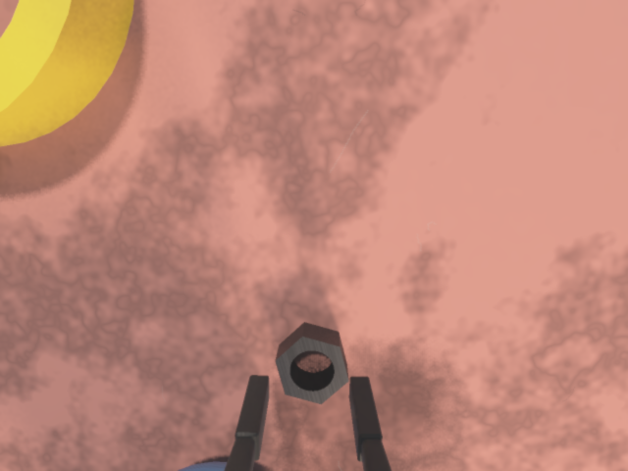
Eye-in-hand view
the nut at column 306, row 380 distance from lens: 0.120 meters.
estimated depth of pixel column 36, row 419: 0.132 meters.
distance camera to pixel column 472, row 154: 0.110 meters.
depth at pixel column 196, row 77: 0.108 meters.
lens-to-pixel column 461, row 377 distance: 0.124 meters.
